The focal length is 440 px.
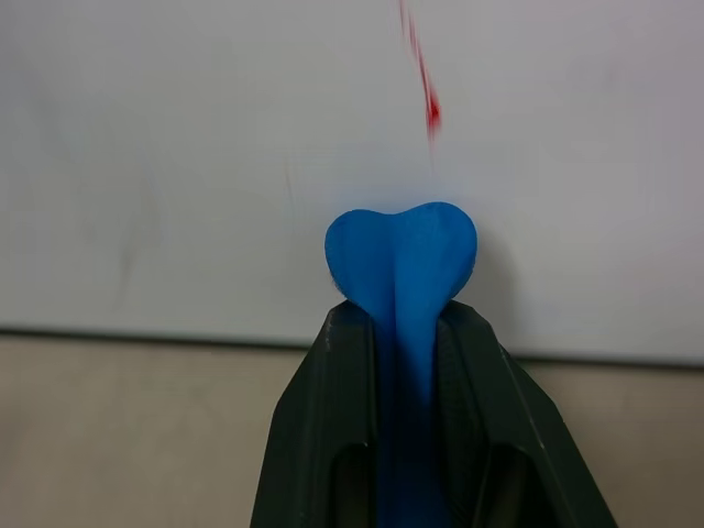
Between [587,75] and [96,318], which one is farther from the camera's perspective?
[96,318]

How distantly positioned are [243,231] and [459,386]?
6.7cm

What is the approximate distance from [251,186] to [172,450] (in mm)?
77

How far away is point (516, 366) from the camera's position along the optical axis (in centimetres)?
7.1

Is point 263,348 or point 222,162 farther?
point 263,348

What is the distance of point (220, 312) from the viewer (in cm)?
12.6

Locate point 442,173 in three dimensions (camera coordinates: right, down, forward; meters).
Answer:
(0.022, -0.021, 0.100)

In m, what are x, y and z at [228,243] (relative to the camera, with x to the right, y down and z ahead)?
(-0.030, -0.005, 0.112)

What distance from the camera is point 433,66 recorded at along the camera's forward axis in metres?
0.09

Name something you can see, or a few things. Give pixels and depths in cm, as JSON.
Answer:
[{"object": "eraser", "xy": [404, 259], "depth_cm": 9.0}]

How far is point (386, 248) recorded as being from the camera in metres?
0.09

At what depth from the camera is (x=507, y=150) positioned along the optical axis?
0.314 ft

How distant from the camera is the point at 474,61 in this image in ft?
0.28

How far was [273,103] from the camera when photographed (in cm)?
9.2

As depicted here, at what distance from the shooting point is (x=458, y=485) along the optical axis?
67 mm

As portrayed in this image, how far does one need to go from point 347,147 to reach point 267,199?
0.076 feet

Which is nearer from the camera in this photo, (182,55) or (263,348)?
(182,55)

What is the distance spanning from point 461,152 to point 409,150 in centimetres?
1.2
